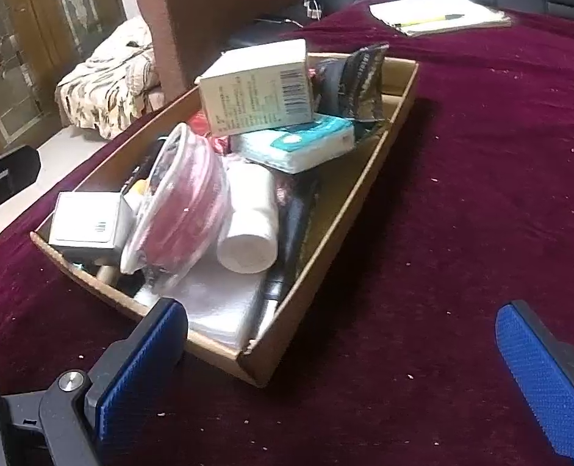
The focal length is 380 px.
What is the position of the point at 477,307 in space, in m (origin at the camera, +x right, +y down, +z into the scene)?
(0.097, 0.041, 0.173)

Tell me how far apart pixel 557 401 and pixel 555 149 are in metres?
0.26

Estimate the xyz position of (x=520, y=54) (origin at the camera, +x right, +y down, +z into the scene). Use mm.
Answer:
(295, -225, 370)

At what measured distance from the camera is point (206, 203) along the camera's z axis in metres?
0.17

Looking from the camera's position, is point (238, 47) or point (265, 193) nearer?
point (265, 193)

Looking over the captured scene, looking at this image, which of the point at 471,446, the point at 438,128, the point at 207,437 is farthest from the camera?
the point at 438,128

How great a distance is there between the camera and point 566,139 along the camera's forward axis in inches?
9.52

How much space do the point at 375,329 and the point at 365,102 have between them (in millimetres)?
179

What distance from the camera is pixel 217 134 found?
0.793 feet

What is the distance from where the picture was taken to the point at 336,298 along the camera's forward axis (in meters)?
0.20

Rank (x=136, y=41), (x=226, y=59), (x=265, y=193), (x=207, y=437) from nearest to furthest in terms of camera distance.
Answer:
(x=207, y=437), (x=265, y=193), (x=226, y=59), (x=136, y=41)

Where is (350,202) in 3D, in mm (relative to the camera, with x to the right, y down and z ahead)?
(34, -16, 199)

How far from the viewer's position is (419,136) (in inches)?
11.21

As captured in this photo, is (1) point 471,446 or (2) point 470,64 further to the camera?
(2) point 470,64

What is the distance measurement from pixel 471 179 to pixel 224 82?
7.14 inches

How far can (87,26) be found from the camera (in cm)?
243.9

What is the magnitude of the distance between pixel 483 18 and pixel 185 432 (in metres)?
0.64

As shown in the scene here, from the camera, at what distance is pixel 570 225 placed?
18.8 centimetres

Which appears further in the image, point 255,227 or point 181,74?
point 181,74

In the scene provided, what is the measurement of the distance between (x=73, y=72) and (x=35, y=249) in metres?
2.50

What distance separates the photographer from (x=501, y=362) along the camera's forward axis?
150mm

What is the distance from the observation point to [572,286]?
0.531 ft

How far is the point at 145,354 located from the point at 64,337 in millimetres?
176
